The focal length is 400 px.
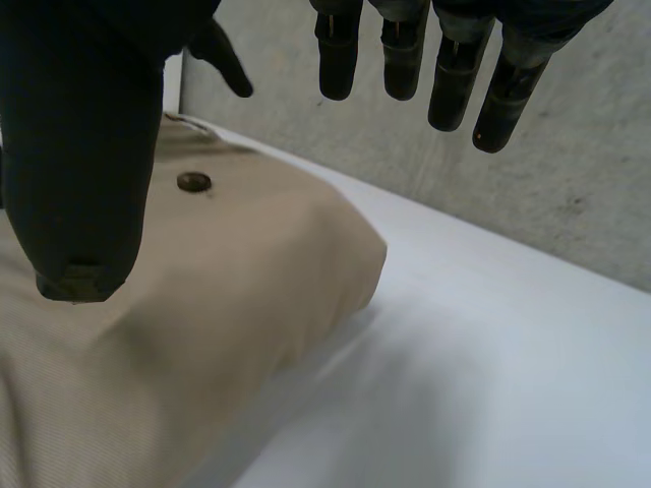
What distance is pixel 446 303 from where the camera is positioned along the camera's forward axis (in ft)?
1.08

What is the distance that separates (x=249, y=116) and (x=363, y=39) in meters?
0.28

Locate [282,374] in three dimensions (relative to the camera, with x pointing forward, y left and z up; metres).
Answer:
(0.217, 0.022, -0.073)

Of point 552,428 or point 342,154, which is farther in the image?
point 342,154

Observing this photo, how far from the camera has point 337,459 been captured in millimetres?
177

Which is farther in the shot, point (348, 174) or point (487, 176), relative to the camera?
point (348, 174)

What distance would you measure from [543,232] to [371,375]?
1.367 ft

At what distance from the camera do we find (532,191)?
1.748 feet

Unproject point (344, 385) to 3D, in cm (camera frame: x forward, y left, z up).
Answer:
(21.9, -1.2, -7.9)

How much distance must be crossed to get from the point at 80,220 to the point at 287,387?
0.507 ft

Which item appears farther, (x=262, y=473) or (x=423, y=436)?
(x=423, y=436)

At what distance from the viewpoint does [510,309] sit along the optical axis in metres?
0.35

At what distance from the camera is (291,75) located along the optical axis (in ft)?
2.33

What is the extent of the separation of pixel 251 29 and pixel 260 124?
17.1 centimetres

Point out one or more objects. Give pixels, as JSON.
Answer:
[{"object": "button", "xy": [192, 183]}]

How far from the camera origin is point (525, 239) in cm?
55.0

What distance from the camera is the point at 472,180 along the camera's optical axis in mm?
574

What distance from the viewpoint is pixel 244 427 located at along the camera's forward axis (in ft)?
0.60
